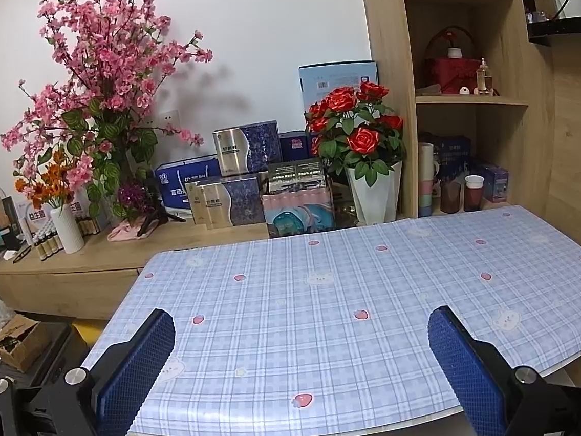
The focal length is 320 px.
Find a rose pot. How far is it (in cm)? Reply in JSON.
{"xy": [376, 203], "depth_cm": 90.9}
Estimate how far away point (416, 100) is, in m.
0.764
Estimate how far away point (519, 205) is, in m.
0.899
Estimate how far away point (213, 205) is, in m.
1.062
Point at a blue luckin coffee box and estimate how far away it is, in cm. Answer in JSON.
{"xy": [174, 175], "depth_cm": 113.1}
